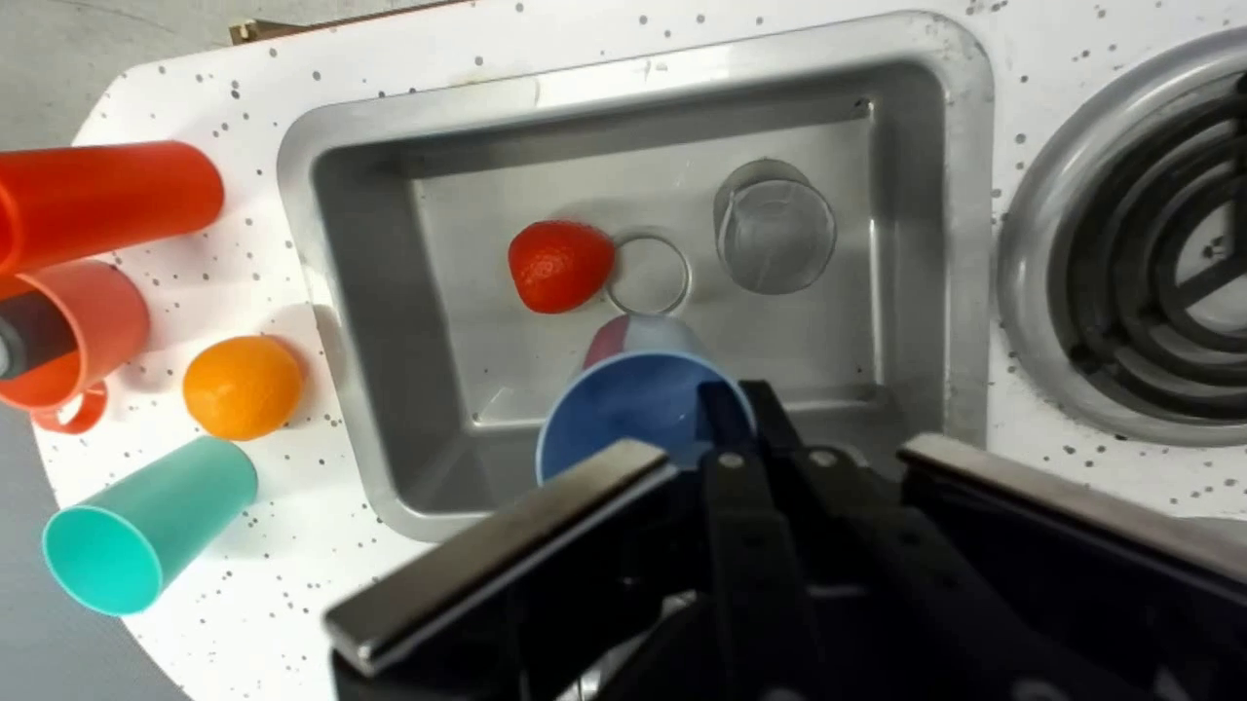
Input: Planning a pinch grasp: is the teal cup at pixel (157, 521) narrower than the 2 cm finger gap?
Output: No
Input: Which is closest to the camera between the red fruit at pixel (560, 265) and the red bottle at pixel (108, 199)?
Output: red bottle
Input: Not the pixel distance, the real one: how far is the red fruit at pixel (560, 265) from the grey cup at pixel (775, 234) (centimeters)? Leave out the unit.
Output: 9.3
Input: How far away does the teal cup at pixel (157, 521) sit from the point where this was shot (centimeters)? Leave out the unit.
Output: 27.0
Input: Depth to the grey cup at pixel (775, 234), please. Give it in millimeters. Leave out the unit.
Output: 254
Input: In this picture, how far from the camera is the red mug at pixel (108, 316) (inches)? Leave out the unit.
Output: 11.0
